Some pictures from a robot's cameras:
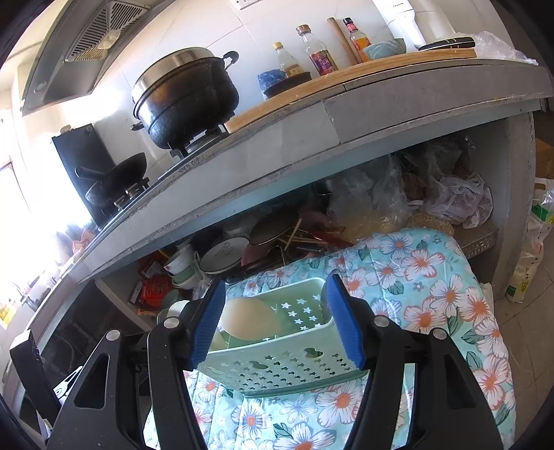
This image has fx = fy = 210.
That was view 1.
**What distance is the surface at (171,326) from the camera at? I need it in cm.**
7.1

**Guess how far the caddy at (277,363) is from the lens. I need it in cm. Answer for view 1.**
18.2

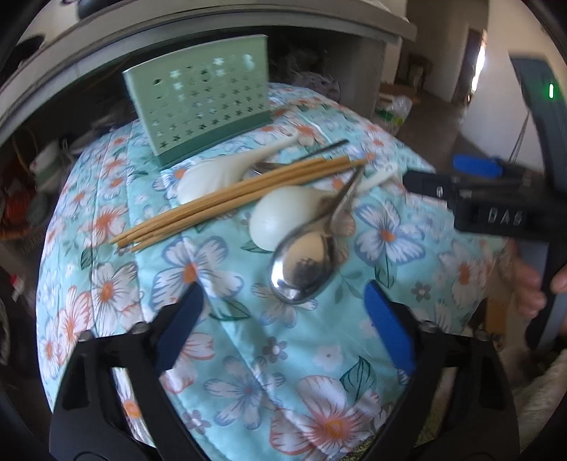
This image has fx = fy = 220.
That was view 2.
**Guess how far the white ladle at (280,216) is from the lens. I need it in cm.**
16.9

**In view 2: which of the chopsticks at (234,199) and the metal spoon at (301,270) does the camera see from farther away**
chopsticks

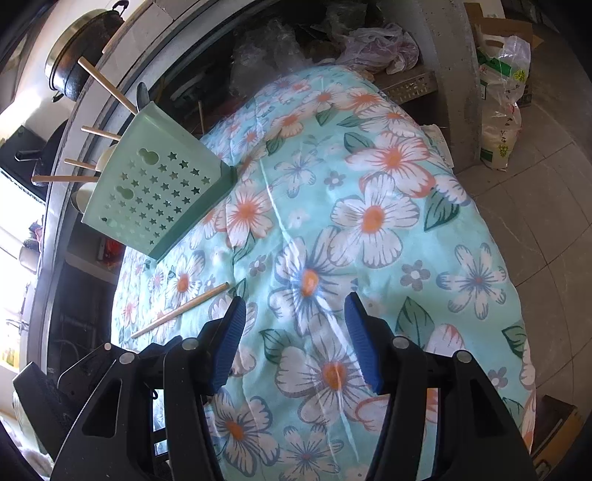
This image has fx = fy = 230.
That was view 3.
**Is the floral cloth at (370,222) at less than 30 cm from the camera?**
Yes.

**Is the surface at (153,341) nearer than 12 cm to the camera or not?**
No.

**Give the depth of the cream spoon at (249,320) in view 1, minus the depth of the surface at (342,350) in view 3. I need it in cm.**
5.8

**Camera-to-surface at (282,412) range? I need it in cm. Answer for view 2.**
9.1

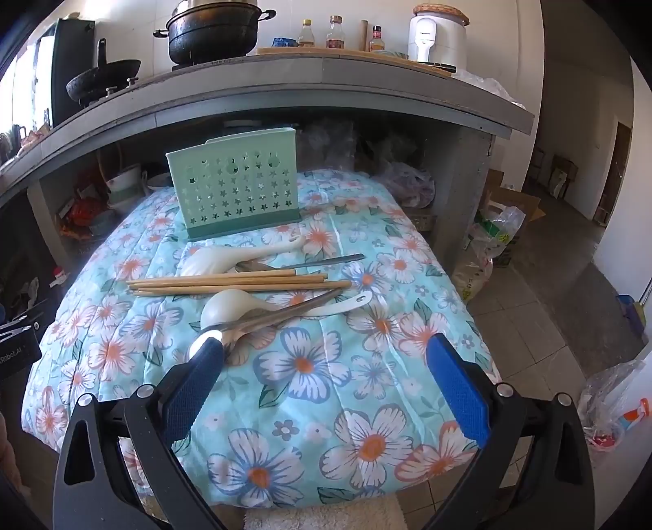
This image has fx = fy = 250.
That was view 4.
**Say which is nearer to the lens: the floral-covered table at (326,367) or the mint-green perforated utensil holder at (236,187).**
floral-covered table

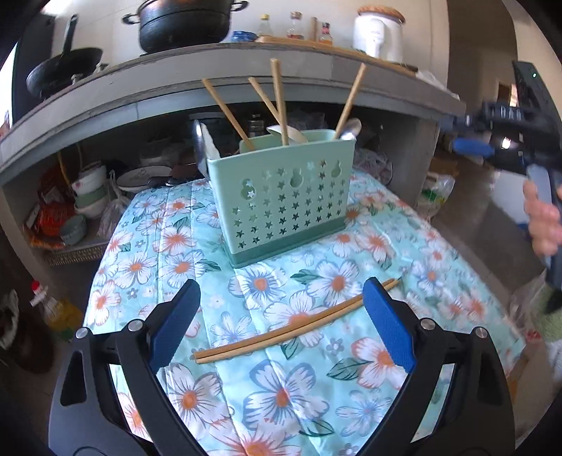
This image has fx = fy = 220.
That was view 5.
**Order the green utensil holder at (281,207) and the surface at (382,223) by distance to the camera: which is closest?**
green utensil holder at (281,207)

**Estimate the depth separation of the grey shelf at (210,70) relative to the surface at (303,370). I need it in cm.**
11.7

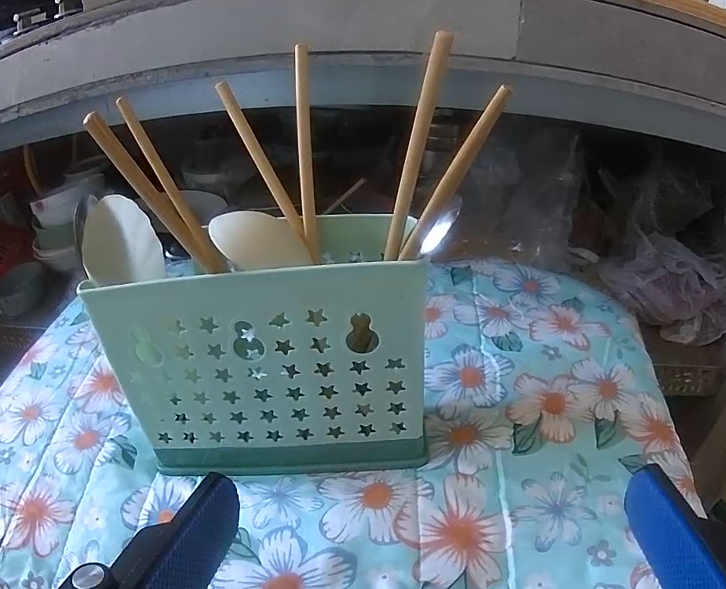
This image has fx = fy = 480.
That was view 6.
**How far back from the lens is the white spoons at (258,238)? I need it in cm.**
22.8

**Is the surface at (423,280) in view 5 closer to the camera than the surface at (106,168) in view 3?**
No.

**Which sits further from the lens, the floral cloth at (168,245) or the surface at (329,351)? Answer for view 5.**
floral cloth at (168,245)

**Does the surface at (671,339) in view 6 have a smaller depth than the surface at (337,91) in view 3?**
No.

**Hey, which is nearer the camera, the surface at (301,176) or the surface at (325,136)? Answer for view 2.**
surface at (301,176)

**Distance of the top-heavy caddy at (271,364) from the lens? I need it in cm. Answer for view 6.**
24.8

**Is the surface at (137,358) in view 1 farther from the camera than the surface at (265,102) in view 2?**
No.

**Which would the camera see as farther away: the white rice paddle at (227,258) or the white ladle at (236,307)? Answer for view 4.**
white rice paddle

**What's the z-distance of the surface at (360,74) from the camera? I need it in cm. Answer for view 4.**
37.7

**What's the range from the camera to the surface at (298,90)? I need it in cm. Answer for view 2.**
42.6

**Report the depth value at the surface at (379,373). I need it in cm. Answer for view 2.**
10.2

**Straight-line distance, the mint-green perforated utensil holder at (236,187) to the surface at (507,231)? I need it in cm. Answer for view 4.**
88.0

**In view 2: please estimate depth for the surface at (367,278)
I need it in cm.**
15.2

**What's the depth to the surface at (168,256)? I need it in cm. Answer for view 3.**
27.0

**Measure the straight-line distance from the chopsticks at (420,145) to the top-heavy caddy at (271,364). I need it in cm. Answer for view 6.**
13.2

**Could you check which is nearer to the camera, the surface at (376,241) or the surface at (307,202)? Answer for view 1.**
surface at (376,241)

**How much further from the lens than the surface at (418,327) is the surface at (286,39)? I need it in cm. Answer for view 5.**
23.3

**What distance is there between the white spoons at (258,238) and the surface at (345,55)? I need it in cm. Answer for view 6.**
17.8

